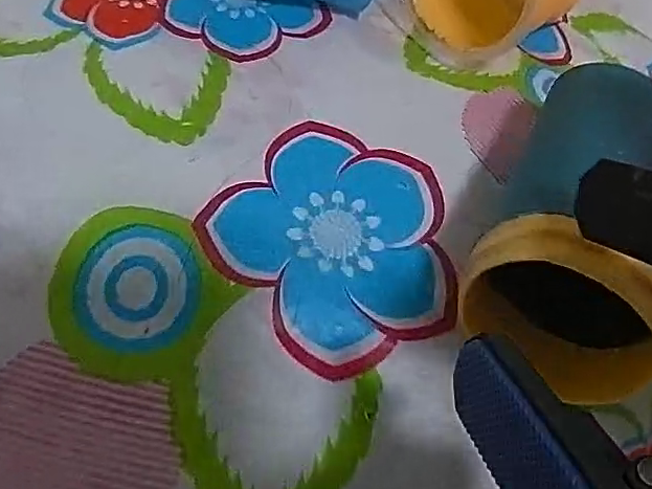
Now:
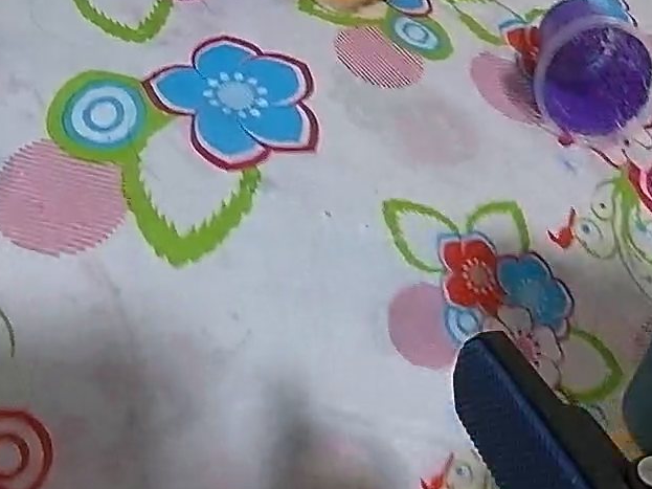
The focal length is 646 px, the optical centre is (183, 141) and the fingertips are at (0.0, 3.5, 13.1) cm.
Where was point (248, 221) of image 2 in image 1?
[365, 470]
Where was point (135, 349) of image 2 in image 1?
out of view
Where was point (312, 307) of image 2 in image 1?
out of view
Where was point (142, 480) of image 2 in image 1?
out of view
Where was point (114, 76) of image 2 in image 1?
[150, 216]
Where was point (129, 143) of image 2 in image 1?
[178, 342]
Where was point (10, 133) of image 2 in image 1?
out of view
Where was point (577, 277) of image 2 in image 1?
out of view
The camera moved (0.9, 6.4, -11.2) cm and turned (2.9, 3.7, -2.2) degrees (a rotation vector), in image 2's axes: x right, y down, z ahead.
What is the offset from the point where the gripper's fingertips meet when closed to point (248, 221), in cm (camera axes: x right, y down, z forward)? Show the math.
Same point in image 1: (365, 470)
Lens distortion: too large to triangulate
Estimated depth ≈ 26.0 cm
Right of the camera = (x − centre x) × depth ÷ focal length = (248 − 183) × 26.0 ÷ 646 = 2.6 cm
Down from the camera = (y − centre y) × depth ÷ focal length = (221 − 141) × 26.0 ÷ 646 = 3.2 cm
Offset = (right, down, depth) − fingertips = (2.6, 3.2, 26.0) − (0.0, 3.5, 13.1) = (2.6, -0.3, 12.9) cm
Would the fingertips close on that exact spot? no
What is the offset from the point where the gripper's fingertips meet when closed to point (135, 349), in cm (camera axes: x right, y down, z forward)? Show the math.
Same point in image 1: out of view, so can't triangulate
Estimated depth ≈ 21.5 cm
Right of the camera ≈ -1.7 cm
Down from the camera ≈ 7.2 cm
Offset = (right, down, depth) − fingertips = (-1.7, 7.2, 21.5) − (0.0, 3.5, 13.1) = (-1.7, 3.7, 8.4) cm
Would the fingertips close on that exact spot? no
